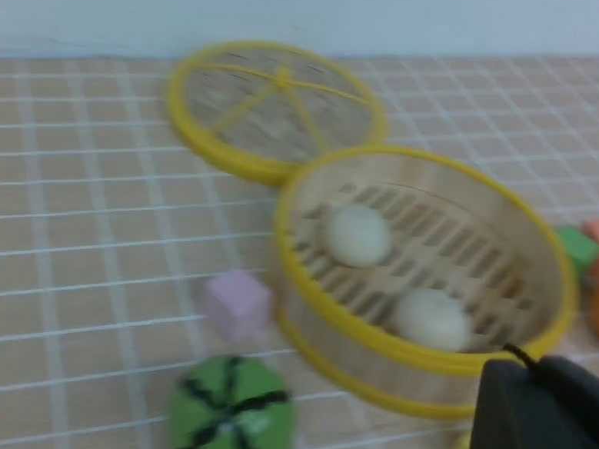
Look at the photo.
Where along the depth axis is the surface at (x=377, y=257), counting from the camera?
Approximately 52.4 cm.
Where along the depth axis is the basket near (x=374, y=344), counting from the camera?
Approximately 42.7 cm.
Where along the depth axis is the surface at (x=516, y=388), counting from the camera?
Approximately 10.5 cm.
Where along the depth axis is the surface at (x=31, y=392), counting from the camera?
Approximately 43.6 cm.
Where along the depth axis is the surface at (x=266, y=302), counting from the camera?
Approximately 48.6 cm.
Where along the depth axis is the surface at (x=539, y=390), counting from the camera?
Approximately 10.5 cm.
